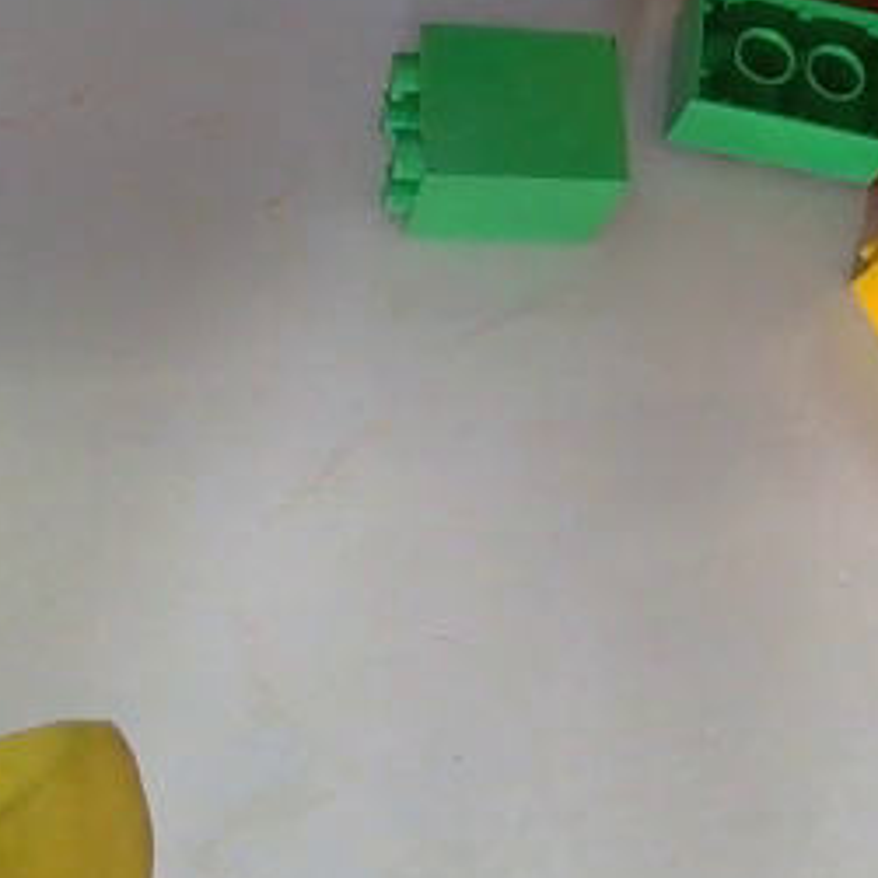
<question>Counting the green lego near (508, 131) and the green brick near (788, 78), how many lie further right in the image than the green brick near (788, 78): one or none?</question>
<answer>None</answer>
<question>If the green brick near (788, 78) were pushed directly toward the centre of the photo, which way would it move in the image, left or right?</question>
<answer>Left</answer>
